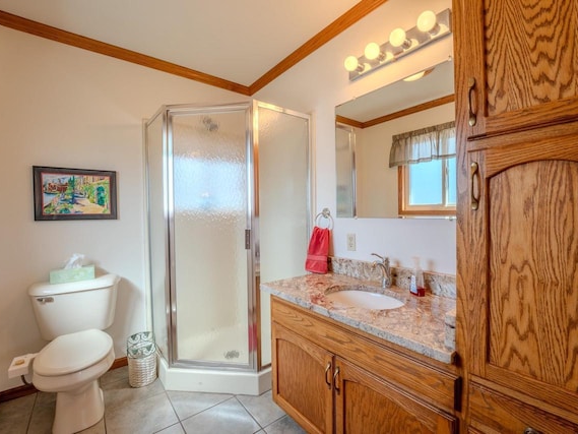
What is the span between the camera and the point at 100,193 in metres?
2.10

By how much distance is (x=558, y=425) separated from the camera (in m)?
0.64

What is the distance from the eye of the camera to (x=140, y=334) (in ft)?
7.35

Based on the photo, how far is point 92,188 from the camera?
81.6 inches

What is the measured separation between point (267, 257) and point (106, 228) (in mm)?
1224

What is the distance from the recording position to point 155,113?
2.11 meters

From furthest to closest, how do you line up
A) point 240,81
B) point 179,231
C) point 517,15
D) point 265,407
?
1. point 240,81
2. point 179,231
3. point 265,407
4. point 517,15

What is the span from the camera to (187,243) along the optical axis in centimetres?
211

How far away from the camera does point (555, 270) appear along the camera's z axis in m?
0.64

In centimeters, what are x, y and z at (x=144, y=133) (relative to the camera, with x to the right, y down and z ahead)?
(-114, -66, 226)

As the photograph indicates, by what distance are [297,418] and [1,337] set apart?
1.92 metres

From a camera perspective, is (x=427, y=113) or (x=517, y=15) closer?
(x=517, y=15)

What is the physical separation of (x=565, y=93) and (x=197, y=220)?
200 centimetres

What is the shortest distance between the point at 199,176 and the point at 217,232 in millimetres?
427

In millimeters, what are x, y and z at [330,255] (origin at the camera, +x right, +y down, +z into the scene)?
(292, 268, 1913)

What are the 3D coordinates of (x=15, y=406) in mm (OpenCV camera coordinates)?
(-1707, 1185, 1823)

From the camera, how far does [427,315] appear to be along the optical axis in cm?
108

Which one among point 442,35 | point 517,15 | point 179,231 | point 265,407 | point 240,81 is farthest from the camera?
point 240,81

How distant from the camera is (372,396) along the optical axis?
1.04 metres

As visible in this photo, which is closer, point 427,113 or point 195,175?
point 427,113

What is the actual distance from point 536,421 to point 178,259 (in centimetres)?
200

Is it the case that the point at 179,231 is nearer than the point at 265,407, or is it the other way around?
the point at 265,407

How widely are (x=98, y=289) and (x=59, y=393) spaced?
1.92 ft
